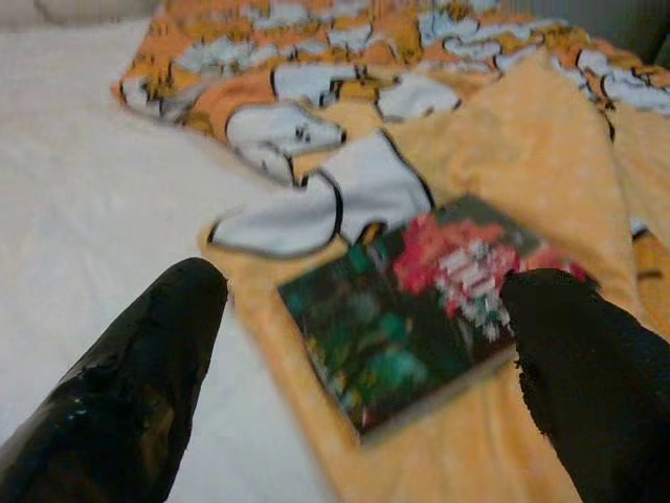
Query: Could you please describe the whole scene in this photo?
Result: Two dark gripper fingers reach in from the bottom corners over a white surface. Yellow and orange fabric printed with white cartoon dogs is spread across it, and a dark green book-like rectangular item with pink and red flower shapes and pale lettering lies on top. The picture is somewhat blurry.
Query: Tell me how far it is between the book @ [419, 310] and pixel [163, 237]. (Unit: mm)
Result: 247 mm
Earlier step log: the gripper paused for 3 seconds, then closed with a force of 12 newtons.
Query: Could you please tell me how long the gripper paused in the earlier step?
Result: The gripper paused for 3 seconds.
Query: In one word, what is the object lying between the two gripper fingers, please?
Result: Book
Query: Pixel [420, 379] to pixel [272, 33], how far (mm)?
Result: 825 mm
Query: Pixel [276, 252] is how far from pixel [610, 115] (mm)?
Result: 469 mm
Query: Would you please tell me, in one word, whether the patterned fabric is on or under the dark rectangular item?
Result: Under
